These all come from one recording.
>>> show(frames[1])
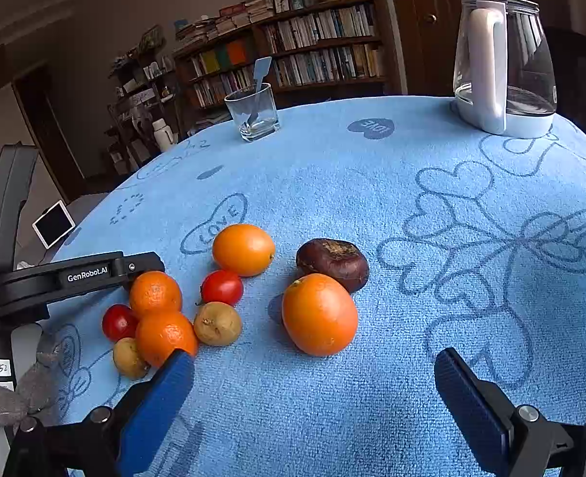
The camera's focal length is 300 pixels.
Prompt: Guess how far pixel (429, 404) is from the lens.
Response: About 11.1 cm

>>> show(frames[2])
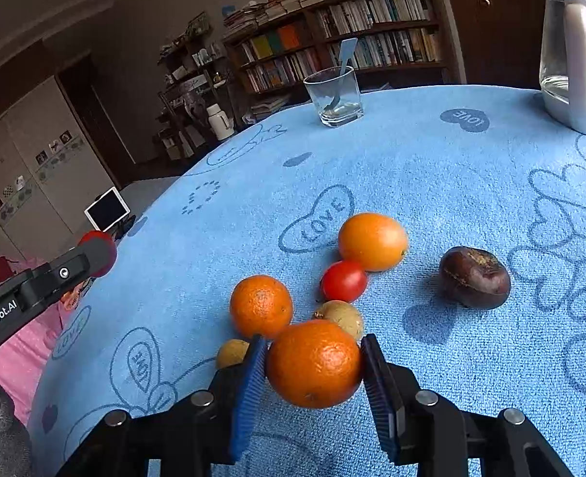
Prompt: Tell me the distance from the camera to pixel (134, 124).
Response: About 383.6 cm

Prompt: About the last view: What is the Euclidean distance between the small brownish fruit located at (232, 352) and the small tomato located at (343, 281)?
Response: About 7.6 cm

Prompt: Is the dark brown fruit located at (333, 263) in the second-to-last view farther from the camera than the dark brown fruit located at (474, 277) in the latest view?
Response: Yes

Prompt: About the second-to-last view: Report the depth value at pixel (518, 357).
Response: About 11.0 cm

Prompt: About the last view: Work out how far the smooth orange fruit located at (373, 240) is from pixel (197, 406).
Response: About 13.3 cm

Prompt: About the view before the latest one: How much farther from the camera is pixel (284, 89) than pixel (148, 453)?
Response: About 182.1 cm

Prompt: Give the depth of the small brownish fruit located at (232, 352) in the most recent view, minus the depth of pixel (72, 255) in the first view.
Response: -16.3 cm

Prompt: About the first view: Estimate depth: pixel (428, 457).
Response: About 9.2 cm

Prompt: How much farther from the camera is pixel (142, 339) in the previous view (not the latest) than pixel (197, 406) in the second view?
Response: 7.9 cm

